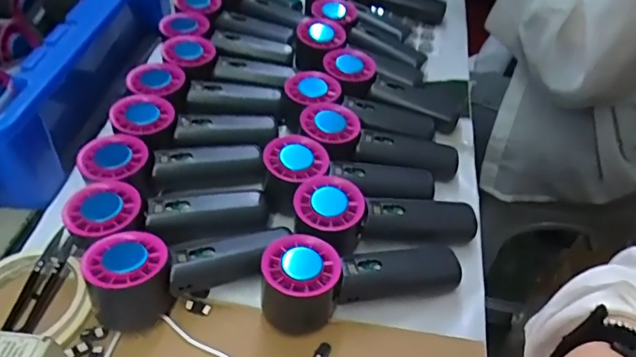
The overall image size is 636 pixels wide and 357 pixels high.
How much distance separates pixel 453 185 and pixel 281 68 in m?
0.23

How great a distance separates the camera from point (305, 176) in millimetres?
436

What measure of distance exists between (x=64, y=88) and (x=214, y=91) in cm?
16.4

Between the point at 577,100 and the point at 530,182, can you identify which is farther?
the point at 530,182

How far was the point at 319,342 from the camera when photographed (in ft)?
1.26

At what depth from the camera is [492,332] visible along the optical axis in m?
1.02

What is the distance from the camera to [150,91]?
0.51 meters

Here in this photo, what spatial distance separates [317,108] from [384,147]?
0.07m

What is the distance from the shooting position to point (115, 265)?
1.353 feet

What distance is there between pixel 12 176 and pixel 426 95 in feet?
1.34

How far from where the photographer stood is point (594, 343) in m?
0.23

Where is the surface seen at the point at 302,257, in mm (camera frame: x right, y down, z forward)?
(-11, 58, 373)

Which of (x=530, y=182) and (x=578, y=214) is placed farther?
(x=578, y=214)

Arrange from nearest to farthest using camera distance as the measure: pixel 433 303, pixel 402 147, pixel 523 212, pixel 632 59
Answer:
pixel 433 303 → pixel 402 147 → pixel 632 59 → pixel 523 212

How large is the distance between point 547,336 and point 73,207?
0.36 m

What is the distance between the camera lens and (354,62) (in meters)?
0.55

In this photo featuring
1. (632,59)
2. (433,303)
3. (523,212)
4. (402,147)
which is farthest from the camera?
(523,212)

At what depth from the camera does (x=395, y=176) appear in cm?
46.1

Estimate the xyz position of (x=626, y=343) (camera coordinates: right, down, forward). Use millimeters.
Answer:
(141, 76, 228)

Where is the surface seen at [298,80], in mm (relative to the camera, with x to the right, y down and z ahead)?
(-20, -101, 525)

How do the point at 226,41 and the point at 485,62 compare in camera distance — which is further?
the point at 485,62

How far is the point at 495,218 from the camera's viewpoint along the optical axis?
0.88m

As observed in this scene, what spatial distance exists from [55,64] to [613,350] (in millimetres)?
465
